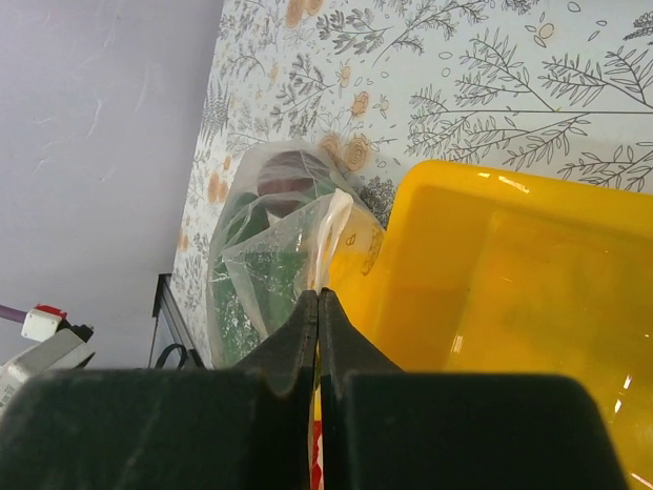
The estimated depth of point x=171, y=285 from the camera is 73 centimeters.
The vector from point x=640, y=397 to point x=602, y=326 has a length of 3 centimeters.
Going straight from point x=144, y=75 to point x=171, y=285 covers 35 centimeters.
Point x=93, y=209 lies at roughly 66 centimeters from the camera.
